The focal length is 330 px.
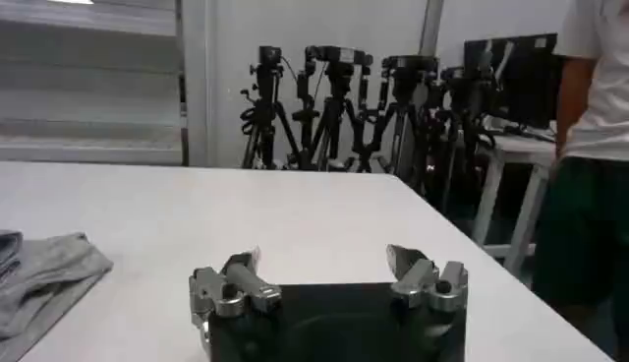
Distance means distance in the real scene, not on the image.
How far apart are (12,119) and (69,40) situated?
36.4 cm

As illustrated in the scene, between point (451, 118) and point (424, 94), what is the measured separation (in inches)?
6.48

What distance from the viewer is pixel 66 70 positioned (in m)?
1.185

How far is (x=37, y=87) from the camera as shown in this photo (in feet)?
3.880

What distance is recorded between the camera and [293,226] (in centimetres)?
44.2

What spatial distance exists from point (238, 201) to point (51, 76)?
1.164 m

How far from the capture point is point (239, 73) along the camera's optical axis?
1.491m

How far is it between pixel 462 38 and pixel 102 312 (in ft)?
6.324

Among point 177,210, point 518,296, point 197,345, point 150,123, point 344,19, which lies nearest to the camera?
point 197,345

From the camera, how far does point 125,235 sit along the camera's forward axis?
387 mm

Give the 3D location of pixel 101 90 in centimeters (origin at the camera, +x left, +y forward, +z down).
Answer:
(82.6, 122.8, -36.6)

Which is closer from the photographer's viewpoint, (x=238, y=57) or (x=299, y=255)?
(x=299, y=255)

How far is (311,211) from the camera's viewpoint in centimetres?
49.4

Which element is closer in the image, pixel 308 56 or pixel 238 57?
pixel 308 56

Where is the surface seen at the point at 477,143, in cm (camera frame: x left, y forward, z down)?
(-60.7, 124.0, -16.9)

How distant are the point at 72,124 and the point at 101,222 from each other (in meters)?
1.049

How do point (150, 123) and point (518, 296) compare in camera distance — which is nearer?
point (518, 296)

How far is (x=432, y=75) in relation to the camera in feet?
3.632

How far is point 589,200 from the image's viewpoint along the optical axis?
0.609 metres

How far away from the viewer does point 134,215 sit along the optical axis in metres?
0.440

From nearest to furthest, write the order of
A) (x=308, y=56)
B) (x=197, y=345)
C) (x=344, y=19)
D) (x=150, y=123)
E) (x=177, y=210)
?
(x=197, y=345), (x=177, y=210), (x=308, y=56), (x=150, y=123), (x=344, y=19)

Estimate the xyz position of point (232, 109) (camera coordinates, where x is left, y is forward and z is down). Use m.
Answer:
(0.403, 1.525, -0.363)

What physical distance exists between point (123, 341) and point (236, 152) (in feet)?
4.568
